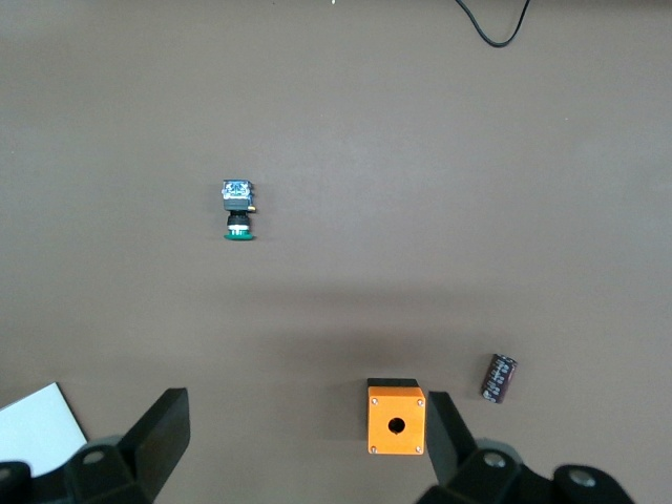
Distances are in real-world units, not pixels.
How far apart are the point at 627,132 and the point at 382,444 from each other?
53.4cm

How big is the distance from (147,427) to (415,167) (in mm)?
494

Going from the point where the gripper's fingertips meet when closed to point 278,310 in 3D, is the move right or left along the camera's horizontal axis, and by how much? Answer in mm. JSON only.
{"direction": "left", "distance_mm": 74}

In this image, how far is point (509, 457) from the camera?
0.351 ft

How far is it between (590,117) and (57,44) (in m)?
0.732

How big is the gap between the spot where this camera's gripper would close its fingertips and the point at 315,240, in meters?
0.410

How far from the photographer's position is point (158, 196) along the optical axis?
0.564m

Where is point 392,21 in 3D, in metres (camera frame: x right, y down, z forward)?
(0.072, -0.311, 0.540)

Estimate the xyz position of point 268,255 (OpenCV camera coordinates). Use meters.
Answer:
(-0.098, 0.003, 0.568)

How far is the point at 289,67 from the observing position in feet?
1.793

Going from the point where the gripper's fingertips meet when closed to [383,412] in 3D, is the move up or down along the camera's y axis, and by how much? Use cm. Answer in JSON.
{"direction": "down", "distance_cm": 14.6}

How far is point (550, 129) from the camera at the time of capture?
21.62 inches

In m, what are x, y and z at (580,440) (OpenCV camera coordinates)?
(0.351, 0.272, 0.584)

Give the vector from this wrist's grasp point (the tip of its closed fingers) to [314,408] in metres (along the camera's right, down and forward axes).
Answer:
(-0.024, 0.165, 0.422)

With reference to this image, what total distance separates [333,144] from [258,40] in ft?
0.562

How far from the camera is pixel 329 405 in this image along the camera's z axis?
0.585 m

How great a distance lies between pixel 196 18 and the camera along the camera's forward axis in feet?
1.781

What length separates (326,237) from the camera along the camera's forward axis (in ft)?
1.854

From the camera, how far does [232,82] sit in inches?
21.62

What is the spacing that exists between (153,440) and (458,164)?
1.698 feet

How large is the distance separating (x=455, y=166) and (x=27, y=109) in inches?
23.40

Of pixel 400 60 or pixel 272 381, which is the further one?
pixel 272 381

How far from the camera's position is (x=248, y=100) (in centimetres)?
55.1
